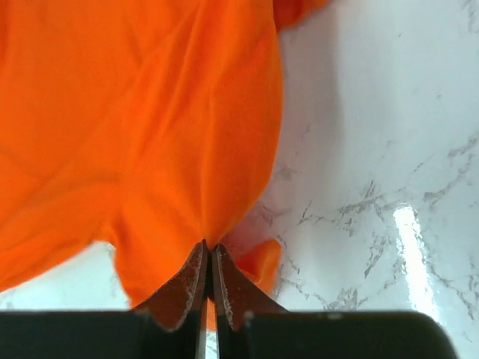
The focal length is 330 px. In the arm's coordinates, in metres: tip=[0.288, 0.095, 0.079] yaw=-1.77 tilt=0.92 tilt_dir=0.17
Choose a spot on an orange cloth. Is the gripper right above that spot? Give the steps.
Orange cloth: pixel (116, 122)
Where the gripper would land: (257, 233)
Offset right in the picture ~ -0.103 m
Offset up in the picture ~ 0.078 m
Picture right, in the arm's axes = (cos(yaw), sin(yaw)) = (cos(-1.77), sin(-1.77)) = (-0.198, -0.980)
Picture up, in the arm's axes = (-sin(yaw), cos(yaw)) = (0.980, -0.198)
Move = offset right * picture right + offset up * picture up = -0.103 * (-0.198, -0.980) + 0.078 * (0.980, -0.198) = (0.097, 0.085) m
New position = tip + move = (0.288, 0.095) + (0.097, 0.085) = (0.385, 0.180) m
Length of the move = sqrt(0.097**2 + 0.085**2) = 0.129 m
Lined up (within 0.02 m)? 0.129 >= 0.02, so no
